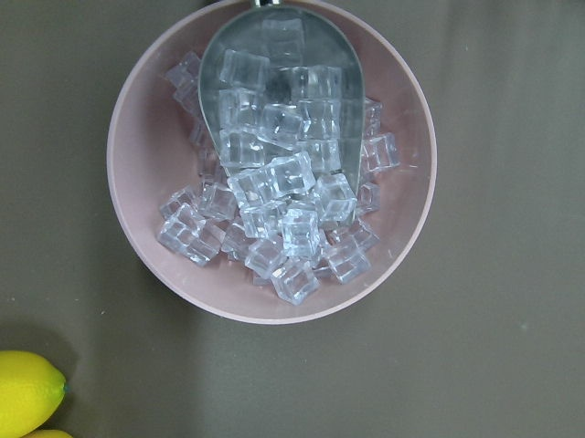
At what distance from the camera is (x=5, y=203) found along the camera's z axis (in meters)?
0.341

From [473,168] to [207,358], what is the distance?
28.1 cm

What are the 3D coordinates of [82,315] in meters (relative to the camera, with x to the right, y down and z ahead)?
(-0.177, 0.082, 0.354)

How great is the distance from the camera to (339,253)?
292mm

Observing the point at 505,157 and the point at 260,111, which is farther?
the point at 505,157

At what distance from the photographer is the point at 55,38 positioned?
331 mm

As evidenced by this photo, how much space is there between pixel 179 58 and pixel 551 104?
30.7 centimetres

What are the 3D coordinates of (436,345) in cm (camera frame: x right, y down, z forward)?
(12.7, 11.4, 37.6)

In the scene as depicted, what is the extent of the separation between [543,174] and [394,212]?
0.531ft

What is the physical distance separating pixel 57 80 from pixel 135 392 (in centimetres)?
26.7

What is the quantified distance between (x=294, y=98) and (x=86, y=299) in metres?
0.242

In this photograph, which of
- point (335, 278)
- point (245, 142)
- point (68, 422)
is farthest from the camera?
point (68, 422)

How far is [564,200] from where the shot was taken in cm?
37.0

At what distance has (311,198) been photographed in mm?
272

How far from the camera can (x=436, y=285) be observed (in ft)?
1.216

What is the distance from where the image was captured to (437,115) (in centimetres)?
35.6

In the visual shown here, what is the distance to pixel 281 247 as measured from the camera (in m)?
0.277

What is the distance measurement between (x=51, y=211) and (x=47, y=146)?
52mm

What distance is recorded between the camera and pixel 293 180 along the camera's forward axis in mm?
267

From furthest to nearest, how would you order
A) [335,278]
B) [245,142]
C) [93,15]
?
1. [93,15]
2. [335,278]
3. [245,142]

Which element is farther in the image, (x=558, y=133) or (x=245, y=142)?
(x=558, y=133)

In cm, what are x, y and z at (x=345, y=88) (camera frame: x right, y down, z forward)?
(3.2, -8.0, 25.9)

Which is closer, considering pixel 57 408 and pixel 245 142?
pixel 245 142
